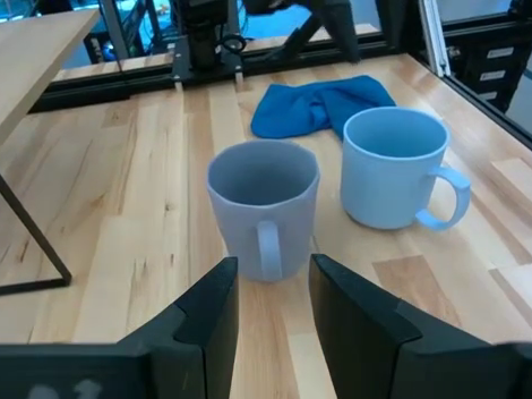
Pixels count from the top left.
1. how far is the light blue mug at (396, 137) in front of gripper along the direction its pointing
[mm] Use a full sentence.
Moving straight along its axis, the tool tip reaches the level of the light blue mug at (396, 137) after 260 millimetres.
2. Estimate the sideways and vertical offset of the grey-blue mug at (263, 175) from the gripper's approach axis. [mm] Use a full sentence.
Move the gripper 11 millimetres to the right and 29 millimetres down.
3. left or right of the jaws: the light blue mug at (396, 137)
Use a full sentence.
Relative to the gripper, the light blue mug at (396, 137) is on the right.
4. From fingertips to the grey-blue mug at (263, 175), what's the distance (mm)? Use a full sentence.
Measured at the fingertips, my distance to the grey-blue mug at (263, 175) is 224 millimetres.
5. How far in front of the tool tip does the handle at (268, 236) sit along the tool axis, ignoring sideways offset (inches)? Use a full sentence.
The axial distance from the jaws to the handle at (268, 236) is 5.3 inches.
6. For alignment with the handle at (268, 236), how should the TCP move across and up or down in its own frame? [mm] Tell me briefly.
Move 10 millimetres to the right and 49 millimetres down.
